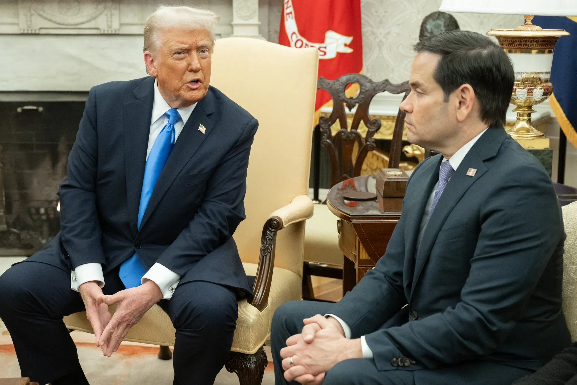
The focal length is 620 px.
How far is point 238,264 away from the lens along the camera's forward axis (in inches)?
78.7

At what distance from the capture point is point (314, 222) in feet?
8.94

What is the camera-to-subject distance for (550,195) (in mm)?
1297

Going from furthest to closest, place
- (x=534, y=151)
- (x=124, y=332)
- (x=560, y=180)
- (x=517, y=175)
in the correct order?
(x=560, y=180)
(x=534, y=151)
(x=124, y=332)
(x=517, y=175)

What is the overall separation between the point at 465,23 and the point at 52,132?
2.81m

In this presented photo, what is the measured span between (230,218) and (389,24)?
264 cm

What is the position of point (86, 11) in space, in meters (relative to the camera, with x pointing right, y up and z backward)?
(-1.32, 1.18, -4.05)

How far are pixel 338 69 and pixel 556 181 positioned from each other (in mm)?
1552

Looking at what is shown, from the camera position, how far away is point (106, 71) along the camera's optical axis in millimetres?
4125

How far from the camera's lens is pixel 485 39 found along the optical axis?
4.64ft

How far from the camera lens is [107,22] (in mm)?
4062

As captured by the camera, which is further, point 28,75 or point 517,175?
point 28,75

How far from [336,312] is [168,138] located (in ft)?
2.77

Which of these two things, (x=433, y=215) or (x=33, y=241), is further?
(x=33, y=241)

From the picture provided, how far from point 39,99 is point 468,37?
3369 mm

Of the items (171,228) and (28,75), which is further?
(28,75)

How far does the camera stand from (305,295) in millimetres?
2949

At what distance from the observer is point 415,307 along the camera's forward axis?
1503mm

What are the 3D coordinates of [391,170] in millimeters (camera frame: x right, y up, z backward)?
(380, 82, -2289)

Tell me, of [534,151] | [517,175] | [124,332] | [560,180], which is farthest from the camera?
[560,180]

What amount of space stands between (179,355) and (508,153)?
3.51ft

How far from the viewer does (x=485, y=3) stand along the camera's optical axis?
2055 millimetres

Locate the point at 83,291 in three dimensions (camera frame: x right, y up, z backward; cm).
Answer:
(-62, -30, -187)
